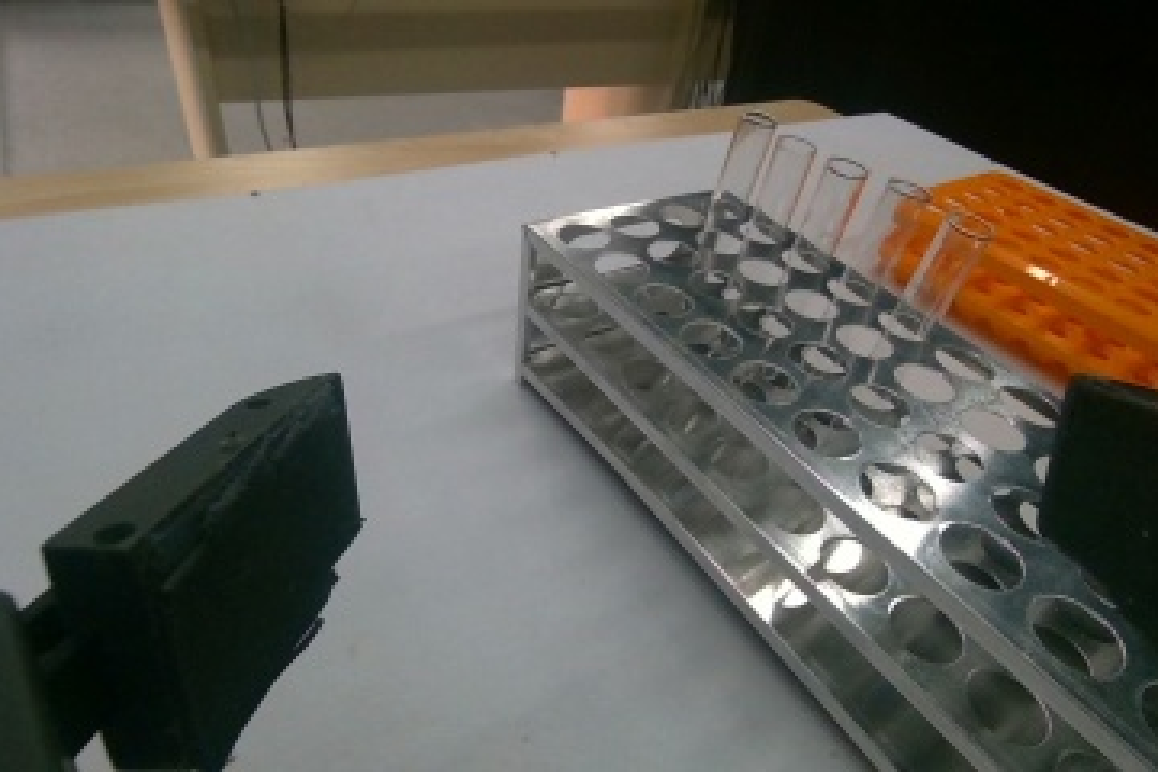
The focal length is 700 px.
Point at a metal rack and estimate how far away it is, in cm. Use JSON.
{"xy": [831, 445], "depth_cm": 17.9}
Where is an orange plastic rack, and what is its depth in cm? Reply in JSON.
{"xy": [1098, 300], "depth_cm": 33.3}
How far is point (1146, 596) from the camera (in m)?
0.077
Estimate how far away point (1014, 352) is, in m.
0.375
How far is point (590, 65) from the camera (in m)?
1.774
